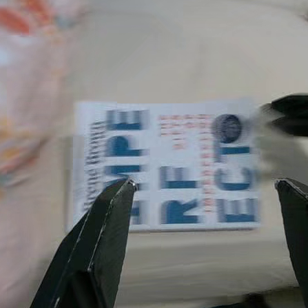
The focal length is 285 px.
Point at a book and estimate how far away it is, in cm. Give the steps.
Position in the image: (170, 162)
Edge pixels: (73, 167), (257, 164)
Span in the image = sqrt((257 - 73)^2 + (167 - 164)^2) = 184 px
True span ≈ 20.3 cm
Depth = focal length * true span / span in the image = 285 * 20.3 / 184 = 31.4 cm
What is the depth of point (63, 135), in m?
0.363
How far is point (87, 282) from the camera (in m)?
0.069
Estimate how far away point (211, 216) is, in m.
0.300
